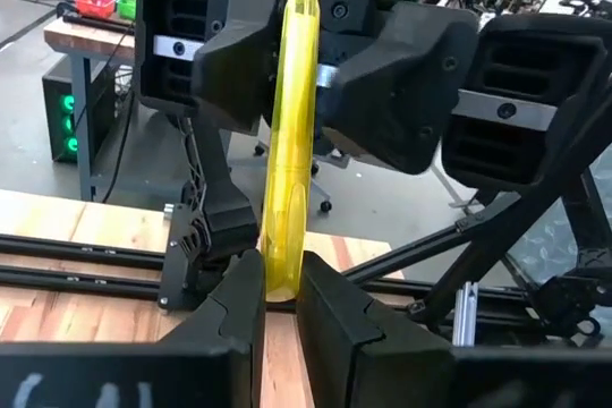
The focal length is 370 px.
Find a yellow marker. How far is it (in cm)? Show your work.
Pixel: (290, 159)
Edge pixels: (268, 148), (312, 153)
Size in the image = √((312 - 268)² + (153 - 148)²) = 44 px
True size ≈ 1.1 cm
Distance = focal length · true size / size in the image = 370 · 1.1 / 44 = 9.3 cm
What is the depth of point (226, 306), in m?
0.070
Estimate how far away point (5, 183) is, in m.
1.590
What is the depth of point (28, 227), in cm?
53.7
